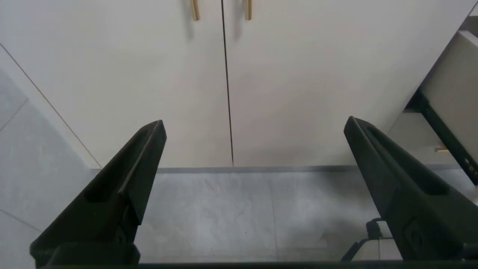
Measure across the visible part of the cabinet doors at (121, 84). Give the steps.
Actual span ≈ 37.6 cm
Opposite edges: (33, 84), (226, 84)
Span in the image = 226 - 33 = 193 px
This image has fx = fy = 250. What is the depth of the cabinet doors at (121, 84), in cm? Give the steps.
Distance from the camera = focal length * actual span / span in the image = 250 * 37.6 / 193 = 48.7 cm
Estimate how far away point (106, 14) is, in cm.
37.3
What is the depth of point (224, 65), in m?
0.443
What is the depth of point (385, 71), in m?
0.458
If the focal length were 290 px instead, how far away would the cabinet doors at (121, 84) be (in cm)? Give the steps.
Distance from the camera = focal length * actual span / span in the image = 290 * 37.6 / 193 = 56.5 cm
